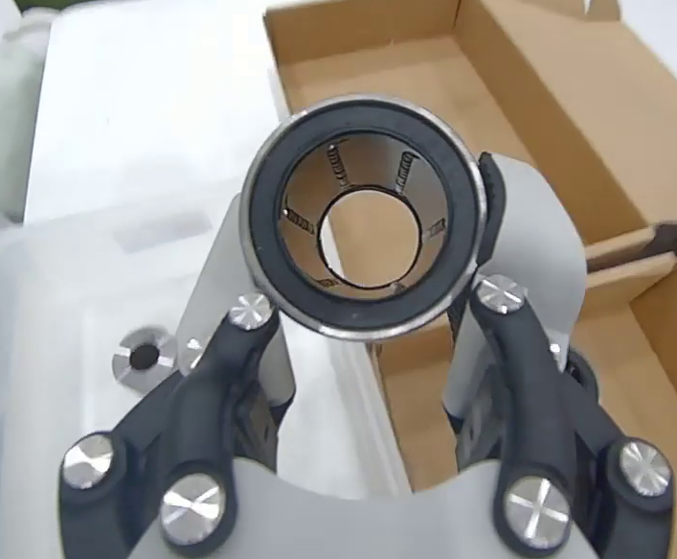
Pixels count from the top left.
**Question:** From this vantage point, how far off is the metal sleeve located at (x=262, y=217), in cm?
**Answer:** 10.0 cm

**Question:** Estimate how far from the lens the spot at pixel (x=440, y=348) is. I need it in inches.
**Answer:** 12.4 in

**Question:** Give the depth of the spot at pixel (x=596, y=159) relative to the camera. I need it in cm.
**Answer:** 32.4 cm

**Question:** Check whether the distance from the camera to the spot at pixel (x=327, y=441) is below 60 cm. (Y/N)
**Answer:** Y

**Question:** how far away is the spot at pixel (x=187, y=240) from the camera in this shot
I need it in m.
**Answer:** 0.331 m

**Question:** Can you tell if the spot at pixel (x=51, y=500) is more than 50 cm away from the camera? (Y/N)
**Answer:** N

